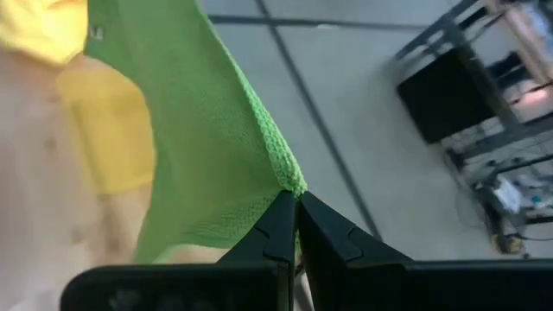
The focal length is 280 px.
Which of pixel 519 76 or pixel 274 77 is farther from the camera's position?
pixel 519 76

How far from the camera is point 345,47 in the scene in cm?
243.7

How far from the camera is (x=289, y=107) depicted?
6.148 feet

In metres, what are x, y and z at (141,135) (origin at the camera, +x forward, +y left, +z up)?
(0.488, 0.232, 0.034)

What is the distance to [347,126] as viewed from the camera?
2.078 m

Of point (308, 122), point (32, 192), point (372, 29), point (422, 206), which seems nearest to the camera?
point (32, 192)

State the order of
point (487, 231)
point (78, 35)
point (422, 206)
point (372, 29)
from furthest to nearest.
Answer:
point (372, 29)
point (487, 231)
point (422, 206)
point (78, 35)

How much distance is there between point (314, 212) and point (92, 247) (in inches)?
16.85

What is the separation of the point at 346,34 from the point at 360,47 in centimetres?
17.1

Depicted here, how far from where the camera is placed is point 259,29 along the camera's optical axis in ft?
6.663

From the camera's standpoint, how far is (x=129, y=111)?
49.3cm

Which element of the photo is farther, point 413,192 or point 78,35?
point 413,192

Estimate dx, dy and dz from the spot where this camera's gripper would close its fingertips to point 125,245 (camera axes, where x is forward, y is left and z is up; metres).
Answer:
(0.308, 0.233, -0.117)

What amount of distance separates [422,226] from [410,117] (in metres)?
0.978

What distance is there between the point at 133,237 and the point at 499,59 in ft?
9.860

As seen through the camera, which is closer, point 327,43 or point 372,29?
point 327,43

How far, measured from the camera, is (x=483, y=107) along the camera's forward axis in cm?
204.6

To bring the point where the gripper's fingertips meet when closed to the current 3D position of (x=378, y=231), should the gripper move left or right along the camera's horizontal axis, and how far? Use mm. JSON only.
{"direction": "right", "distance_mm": 666}

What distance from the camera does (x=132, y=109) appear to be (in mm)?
497

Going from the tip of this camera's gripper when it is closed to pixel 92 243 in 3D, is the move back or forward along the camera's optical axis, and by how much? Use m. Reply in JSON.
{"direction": "forward", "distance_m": 0.290}

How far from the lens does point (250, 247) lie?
0.206ft

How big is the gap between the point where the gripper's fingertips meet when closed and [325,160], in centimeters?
176.5

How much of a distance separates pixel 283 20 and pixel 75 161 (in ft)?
6.864

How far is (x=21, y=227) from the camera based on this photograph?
0.368m

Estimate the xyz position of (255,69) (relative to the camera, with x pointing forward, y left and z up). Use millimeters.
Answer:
(1864, 131, 565)

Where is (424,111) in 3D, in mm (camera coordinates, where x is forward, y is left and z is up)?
(2362, -1258, 371)

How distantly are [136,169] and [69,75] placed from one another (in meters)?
0.195
